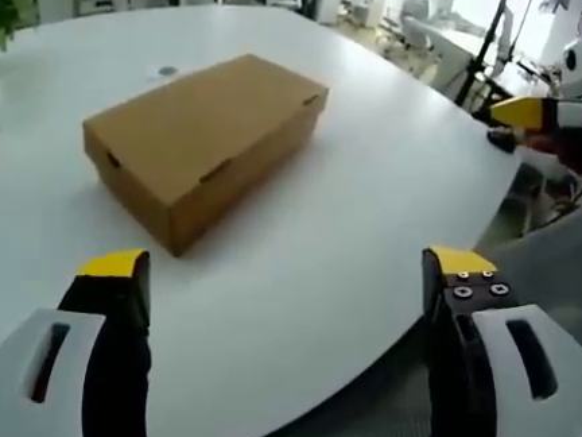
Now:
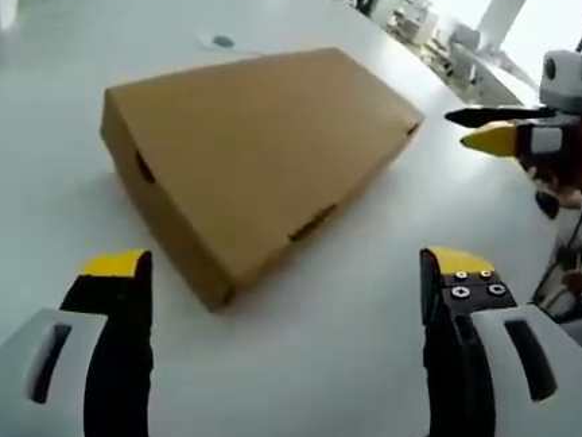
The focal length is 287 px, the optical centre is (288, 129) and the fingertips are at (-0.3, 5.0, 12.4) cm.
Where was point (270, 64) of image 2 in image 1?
[198, 77]
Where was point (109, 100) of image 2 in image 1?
[87, 128]
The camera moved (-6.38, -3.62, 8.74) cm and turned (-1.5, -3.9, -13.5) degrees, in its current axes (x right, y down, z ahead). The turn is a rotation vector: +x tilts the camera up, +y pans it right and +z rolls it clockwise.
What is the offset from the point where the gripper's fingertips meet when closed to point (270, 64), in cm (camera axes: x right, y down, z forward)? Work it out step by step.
Same point in image 1: (198, 77)
Lens distortion: too large to triangulate
Depth by eye: about 27.9 cm
Right of the camera: about -1.9 cm
Down from the camera: about -6.4 cm
Offset = (right, down, depth) - fingertips = (-1.9, -6.4, 27.9) - (-0.3, 5.0, 12.4) = (-1.6, -11.4, 15.5) cm
Between the fingers? no
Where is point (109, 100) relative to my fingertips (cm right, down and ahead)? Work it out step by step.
Same point in image 1: (87, 128)
Lens distortion: too large to triangulate
Depth by eye: about 17.6 cm
Right of the camera: about -12.8 cm
Down from the camera: about -2.0 cm
Offset = (right, down, depth) - fingertips = (-12.8, -2.0, 17.6) - (-0.3, 5.0, 12.4) = (-12.5, -7.0, 5.2) cm
Between the fingers? no
